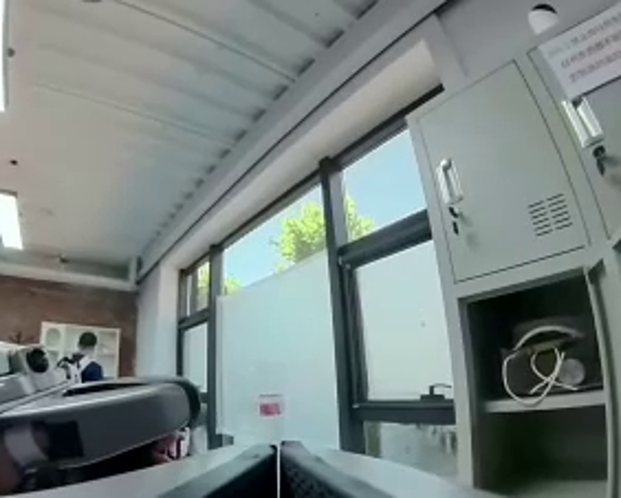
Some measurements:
the spot at pixel (364,137) vs the spot at pixel (434,161) nearer	The spot at pixel (434,161).
more distant: the spot at pixel (115,331) or the spot at pixel (29,466)	The spot at pixel (115,331).
depth order the spot at pixel (507,93) vs the spot at pixel (53,234) - farther	The spot at pixel (53,234).
estimated 3D distance, the spot at pixel (507,93) to the spot at pixel (29,466)	0.9 m.
the spot at pixel (164,124) depth (from camera)	2.1 m.
estimated 3D distance, the spot at pixel (53,234) to the spot at pixel (164,124)	2.4 m.
distance between the spot at pixel (434,161) and the spot at pixel (115,331)	4.4 m.
